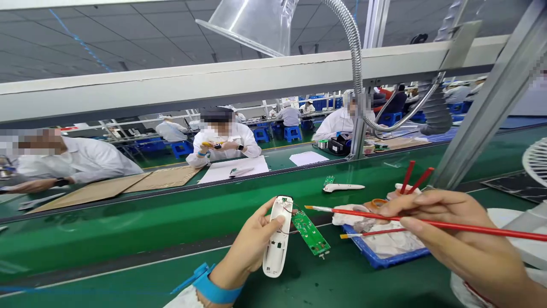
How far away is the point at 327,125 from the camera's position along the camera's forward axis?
3.732 ft

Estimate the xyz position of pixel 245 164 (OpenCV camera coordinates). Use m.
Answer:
(-0.181, 0.094, 0.861)

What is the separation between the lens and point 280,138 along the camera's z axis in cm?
552.1

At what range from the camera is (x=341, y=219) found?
0.992 ft

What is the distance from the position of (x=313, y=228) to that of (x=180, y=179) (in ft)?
2.636

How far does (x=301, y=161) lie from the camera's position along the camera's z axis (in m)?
0.794

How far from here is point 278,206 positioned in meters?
0.260

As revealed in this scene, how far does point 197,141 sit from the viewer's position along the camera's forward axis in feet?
3.038

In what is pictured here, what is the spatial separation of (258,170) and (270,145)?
4964 millimetres

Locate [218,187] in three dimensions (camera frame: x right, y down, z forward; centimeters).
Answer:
(-26.7, 21.7, 64.3)

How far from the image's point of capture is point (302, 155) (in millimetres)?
900

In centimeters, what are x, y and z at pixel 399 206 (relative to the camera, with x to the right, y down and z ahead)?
(13.5, 7.6, 14.3)

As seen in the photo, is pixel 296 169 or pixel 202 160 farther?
pixel 202 160

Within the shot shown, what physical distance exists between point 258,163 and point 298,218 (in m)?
0.616

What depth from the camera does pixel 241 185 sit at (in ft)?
2.117

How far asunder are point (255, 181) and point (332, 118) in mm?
924

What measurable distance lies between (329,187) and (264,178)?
0.304 m

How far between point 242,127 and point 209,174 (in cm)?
49.4

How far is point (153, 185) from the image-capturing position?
2.388 feet
